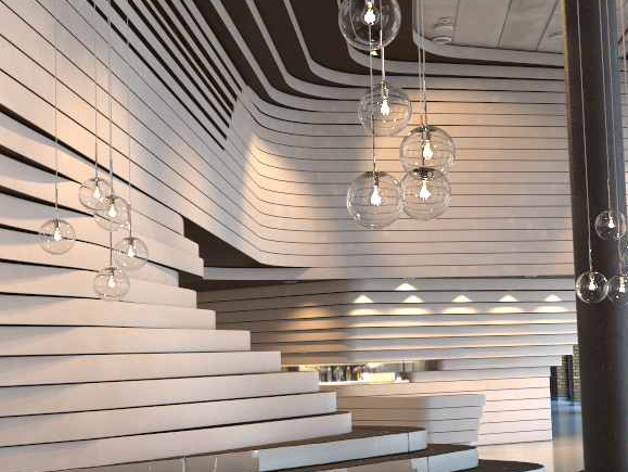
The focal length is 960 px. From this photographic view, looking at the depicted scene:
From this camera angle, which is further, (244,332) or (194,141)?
(194,141)

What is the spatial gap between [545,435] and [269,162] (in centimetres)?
674

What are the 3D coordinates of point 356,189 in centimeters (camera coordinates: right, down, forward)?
(12, -13, 273)

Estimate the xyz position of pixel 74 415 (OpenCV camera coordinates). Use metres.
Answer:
(-1.51, 1.13, 6.03)

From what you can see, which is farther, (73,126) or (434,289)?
(434,289)

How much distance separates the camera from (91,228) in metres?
6.31

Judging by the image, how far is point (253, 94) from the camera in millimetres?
13242

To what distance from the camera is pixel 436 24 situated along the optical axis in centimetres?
1350

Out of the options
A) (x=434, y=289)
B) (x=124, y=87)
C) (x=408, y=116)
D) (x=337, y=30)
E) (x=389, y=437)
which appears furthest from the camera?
(x=434, y=289)

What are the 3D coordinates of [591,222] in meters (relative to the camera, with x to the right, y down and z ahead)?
(1.89, -0.09, 6.45)

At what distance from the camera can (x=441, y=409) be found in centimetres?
1421

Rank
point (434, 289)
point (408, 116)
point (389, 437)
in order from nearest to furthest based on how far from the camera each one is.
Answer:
point (408, 116), point (389, 437), point (434, 289)

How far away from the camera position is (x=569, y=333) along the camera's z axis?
16370mm

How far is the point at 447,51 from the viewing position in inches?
563

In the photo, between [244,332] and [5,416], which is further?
[244,332]

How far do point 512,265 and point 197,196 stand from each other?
6654 millimetres

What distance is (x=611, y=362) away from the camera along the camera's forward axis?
20.7 feet

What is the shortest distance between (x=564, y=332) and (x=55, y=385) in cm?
1161

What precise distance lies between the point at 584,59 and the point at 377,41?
4419mm

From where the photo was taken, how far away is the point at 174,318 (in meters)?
7.33

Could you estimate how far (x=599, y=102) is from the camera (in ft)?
21.4

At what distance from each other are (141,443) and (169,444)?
8.8 inches

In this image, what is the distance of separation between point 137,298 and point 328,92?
805 cm
